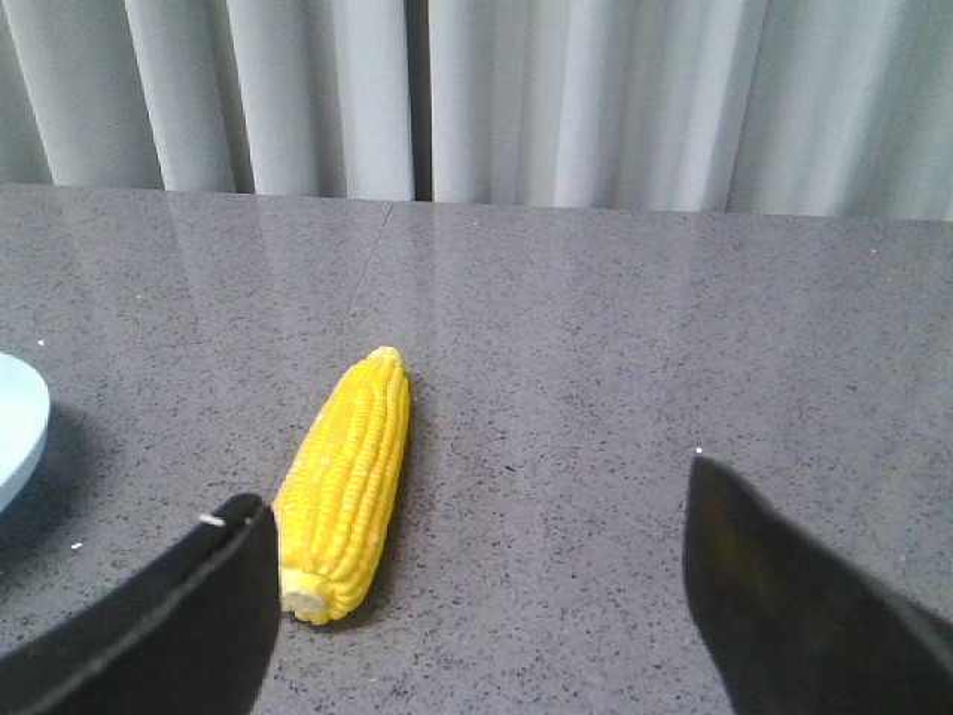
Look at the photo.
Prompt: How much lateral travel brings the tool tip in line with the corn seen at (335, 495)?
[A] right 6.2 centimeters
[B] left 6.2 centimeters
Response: B

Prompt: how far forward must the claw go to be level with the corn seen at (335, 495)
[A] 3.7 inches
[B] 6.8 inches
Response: B

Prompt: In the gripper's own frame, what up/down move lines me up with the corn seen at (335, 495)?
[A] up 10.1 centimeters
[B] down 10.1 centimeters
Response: B

